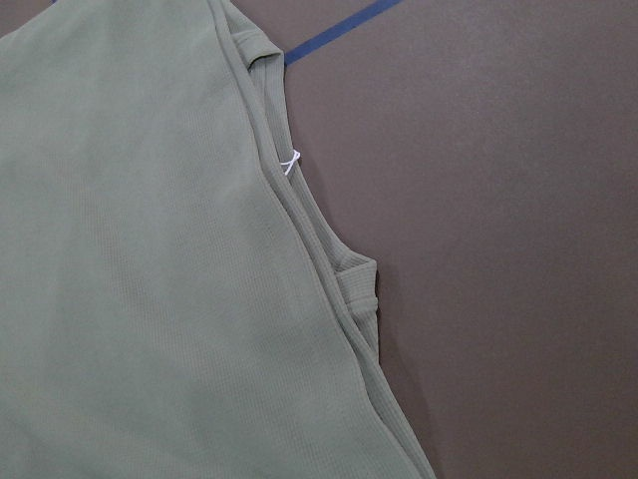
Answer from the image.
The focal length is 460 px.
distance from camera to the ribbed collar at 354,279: 25.2 cm
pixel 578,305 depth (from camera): 21.2 cm
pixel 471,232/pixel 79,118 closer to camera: pixel 471,232
